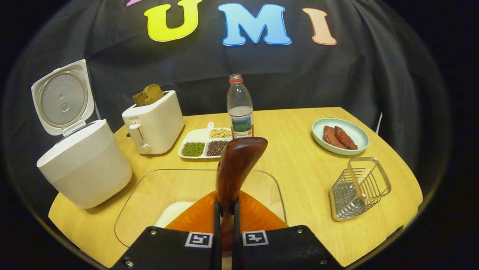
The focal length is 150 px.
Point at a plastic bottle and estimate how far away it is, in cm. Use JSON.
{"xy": [239, 106], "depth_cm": 34.5}
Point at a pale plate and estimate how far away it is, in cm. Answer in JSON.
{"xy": [351, 129], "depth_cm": 38.4}
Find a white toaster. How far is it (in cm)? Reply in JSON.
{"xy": [155, 123], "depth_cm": 40.1}
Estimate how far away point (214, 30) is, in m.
0.586
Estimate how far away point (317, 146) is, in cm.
38.1
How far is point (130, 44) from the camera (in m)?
0.585
